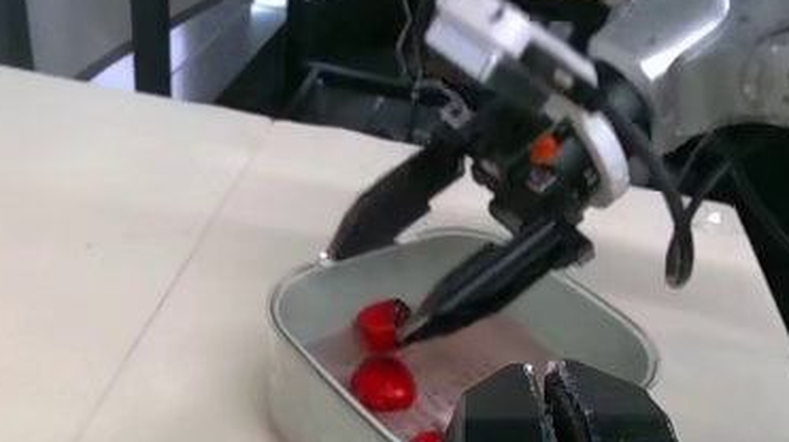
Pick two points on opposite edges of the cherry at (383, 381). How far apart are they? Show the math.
True size ~ 2.7 cm
Opposite edges: (383, 355), (383, 411)
Apparent size = 411 - 355 = 56 px
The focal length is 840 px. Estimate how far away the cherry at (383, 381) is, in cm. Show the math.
Distance = focal length * true size / apparent size = 840 * 2.7 / 56 = 40.5 cm
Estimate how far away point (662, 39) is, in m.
0.34
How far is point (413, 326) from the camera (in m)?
0.37
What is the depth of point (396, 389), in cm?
38.6
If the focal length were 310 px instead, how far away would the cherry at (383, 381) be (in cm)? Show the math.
Distance = focal length * true size / apparent size = 310 * 2.7 / 56 = 14.9 cm
